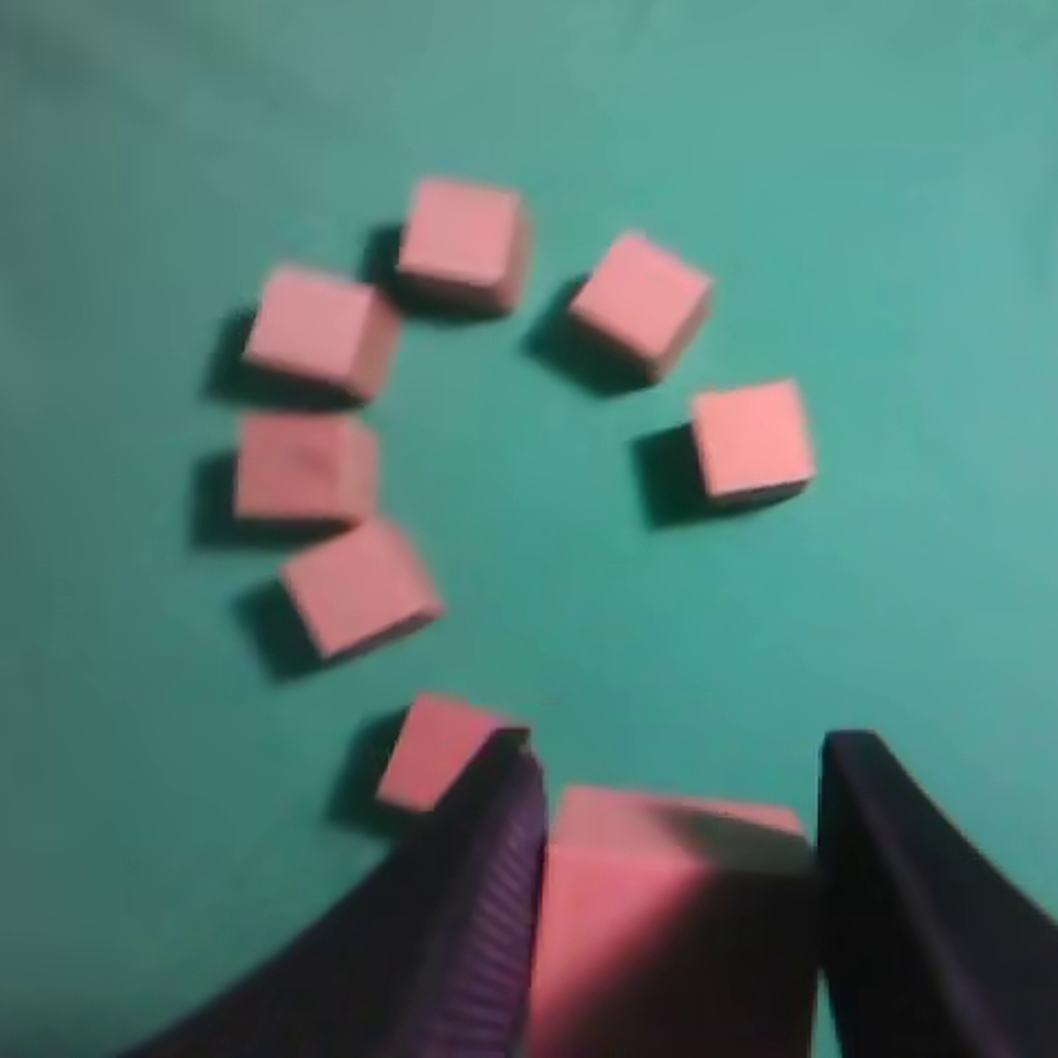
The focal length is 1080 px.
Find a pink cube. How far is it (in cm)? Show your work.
Pixel: (675, 918)
Edge pixels: (541, 919), (816, 944)
Size in the image = √((816 − 541)² + (944 − 919)²) = 276 px
True size ≈ 2.7 cm
Distance = focal length × true size ÷ size in the image = 1080 × 2.7 ÷ 276 = 10.6 cm
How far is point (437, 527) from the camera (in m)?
0.337
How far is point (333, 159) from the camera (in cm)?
36.3
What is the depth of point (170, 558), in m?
0.334
